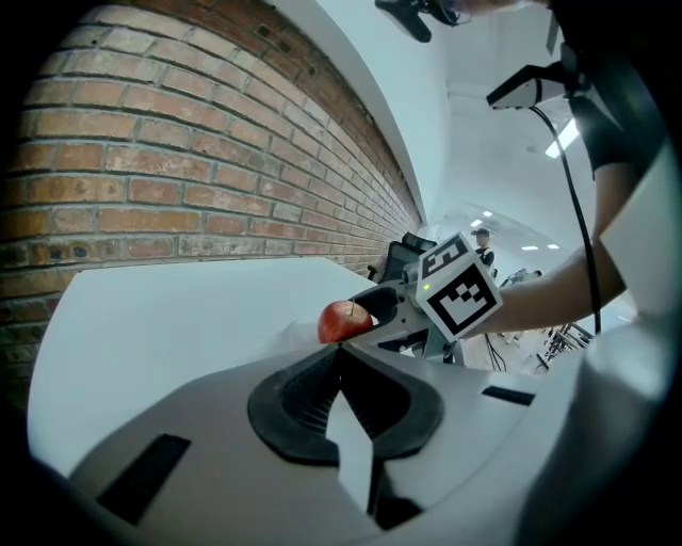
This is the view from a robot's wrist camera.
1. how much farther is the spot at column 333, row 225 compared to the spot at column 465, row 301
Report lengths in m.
With the spot at column 465, row 301 set to zero depth, the spot at column 333, row 225 sits at 0.561 m.
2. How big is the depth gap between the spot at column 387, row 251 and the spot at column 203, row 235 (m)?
The distance from the camera to the spot at column 387, row 251 exceeds that to the spot at column 203, row 235 by 1.234 m.
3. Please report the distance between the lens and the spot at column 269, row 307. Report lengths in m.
From where the picture was taken, the spot at column 269, row 307 is about 0.264 m away.
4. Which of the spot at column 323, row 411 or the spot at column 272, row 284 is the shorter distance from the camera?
Looking at the spot at column 323, row 411 and the spot at column 272, row 284, what sits nearer the lens is the spot at column 323, row 411.
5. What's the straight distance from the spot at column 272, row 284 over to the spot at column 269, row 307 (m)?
The distance of the spot at column 272, row 284 from the spot at column 269, row 307 is about 0.090 m.
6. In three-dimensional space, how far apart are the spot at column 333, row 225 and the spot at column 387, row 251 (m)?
The direct distance between the spot at column 333, row 225 and the spot at column 387, row 251 works out to 0.988 m.
